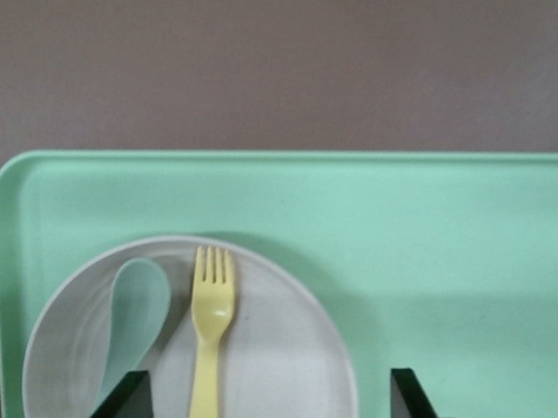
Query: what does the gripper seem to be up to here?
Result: it seems to be handling utensils and a dish, maybe setting or clearing a meal.
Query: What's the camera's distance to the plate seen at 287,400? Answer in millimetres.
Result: 285
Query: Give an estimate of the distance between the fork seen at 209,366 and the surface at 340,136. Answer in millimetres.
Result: 161
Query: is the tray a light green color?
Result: yes, it's a pale minty green.
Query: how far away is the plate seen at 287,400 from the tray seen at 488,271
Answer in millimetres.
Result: 148
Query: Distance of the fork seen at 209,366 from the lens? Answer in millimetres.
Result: 280
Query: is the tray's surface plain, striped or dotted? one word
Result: plain
